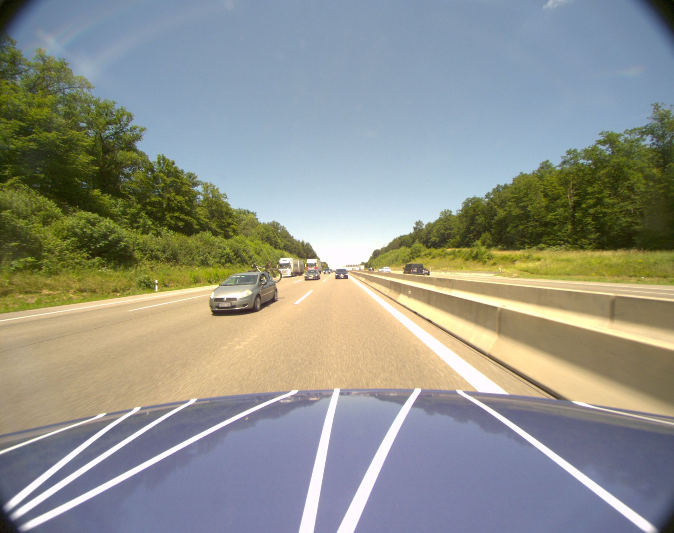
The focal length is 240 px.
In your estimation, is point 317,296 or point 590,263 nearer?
point 317,296

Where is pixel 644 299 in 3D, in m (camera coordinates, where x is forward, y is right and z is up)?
(10.87, 14.01, -1.51)

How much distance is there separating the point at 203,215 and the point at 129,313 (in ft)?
187

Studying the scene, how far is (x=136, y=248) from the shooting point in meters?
25.8

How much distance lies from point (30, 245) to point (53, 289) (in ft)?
12.4

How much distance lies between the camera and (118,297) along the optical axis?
19334 millimetres

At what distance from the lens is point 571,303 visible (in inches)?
195

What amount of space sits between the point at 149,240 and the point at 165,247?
1.92 meters

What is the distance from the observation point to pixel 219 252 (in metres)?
43.7

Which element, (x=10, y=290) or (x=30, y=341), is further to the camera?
(x=10, y=290)

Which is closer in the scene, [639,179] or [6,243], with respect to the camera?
[6,243]

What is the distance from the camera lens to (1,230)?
1536cm

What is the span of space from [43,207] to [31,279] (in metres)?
11.9

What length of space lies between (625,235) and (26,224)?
8356 cm

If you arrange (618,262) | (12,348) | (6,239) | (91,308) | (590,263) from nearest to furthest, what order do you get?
(12,348), (91,308), (6,239), (618,262), (590,263)

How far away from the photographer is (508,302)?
6.79 metres

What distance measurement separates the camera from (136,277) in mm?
22924

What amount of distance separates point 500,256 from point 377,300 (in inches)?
1959

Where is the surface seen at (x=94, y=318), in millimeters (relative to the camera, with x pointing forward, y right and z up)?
(9749, -9918, -2123)

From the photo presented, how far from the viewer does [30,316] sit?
10.9 m

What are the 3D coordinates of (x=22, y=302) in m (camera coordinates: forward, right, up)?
(13.89, -18.28, -2.13)

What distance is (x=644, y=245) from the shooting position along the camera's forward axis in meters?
34.2

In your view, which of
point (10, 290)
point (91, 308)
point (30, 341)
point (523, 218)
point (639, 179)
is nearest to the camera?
point (30, 341)
